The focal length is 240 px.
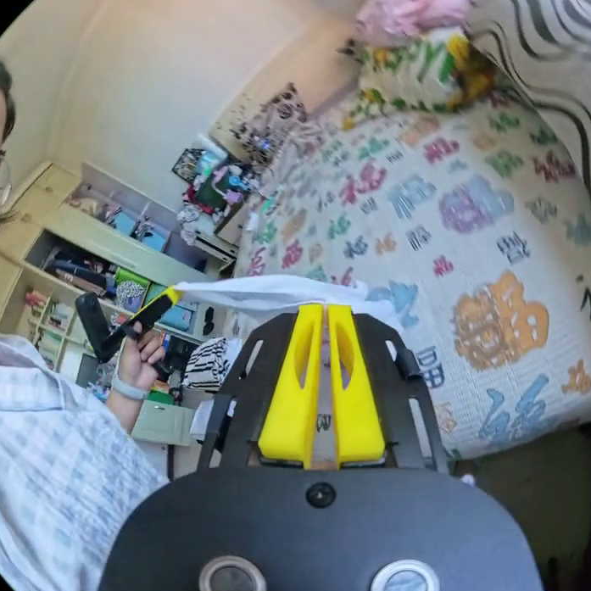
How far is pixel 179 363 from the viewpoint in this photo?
92.30 inches

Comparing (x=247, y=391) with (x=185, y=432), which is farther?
(x=185, y=432)

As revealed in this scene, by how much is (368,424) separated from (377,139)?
1.077 metres

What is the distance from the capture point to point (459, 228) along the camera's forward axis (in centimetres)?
43.5

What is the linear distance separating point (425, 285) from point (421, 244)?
0.352 feet

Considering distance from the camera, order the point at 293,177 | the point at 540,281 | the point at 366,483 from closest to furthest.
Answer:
the point at 366,483, the point at 540,281, the point at 293,177

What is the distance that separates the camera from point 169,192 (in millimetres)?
2298

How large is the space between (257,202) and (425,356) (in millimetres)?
1504

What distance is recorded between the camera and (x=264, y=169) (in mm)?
1666

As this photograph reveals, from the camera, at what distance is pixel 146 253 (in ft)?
7.738

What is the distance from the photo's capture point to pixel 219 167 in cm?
181.5

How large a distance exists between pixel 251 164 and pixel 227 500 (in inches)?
84.36

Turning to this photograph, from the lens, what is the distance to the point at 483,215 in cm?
39.8

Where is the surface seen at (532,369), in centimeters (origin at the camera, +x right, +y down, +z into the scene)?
(36.7, 11.0, 24.3)

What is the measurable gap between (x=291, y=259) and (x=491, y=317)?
706 mm

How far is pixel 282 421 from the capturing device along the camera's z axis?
6.4cm

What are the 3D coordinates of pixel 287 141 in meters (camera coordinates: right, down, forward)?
(-0.079, -1.049, 1.465)

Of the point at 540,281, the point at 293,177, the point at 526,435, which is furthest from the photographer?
the point at 293,177

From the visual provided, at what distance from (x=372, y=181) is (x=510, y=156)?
1.440 feet

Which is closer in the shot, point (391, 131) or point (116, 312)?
point (391, 131)

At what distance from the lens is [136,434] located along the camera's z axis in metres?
1.785

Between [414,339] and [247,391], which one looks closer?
[247,391]

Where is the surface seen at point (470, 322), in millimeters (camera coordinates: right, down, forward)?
(309, 44, 352)
